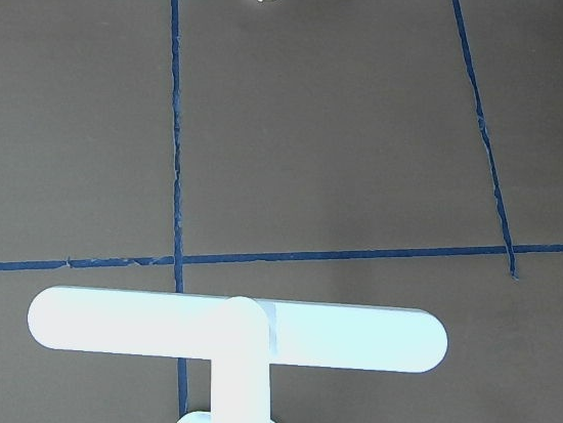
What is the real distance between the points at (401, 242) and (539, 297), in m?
0.174
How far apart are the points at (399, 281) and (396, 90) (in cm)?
26.2
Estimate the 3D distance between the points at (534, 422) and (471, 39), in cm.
50.5
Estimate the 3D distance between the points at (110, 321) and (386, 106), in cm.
58.2
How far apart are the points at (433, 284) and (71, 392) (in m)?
0.435
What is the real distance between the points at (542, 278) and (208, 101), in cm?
46.4
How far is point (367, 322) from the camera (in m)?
0.467
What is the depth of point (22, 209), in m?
0.850
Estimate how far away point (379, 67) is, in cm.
96.3
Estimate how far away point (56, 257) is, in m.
0.833
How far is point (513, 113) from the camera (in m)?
0.940
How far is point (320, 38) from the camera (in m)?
0.973
